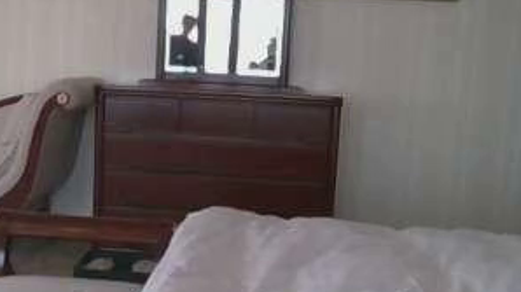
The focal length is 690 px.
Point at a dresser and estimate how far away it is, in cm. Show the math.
Location: (182, 147)
Edge pixels: (97, 148), (337, 154)
Size in pixels = √((337 - 97)² + (154 - 148)²) = 240 px
Real size ≈ 111.9 cm
Distance from the camera = focal length · real size / size in pixels = 690 · 111.9 / 240 = 321.7 cm
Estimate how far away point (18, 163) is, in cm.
303.0
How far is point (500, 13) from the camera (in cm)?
354.7
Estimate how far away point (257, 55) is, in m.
3.606
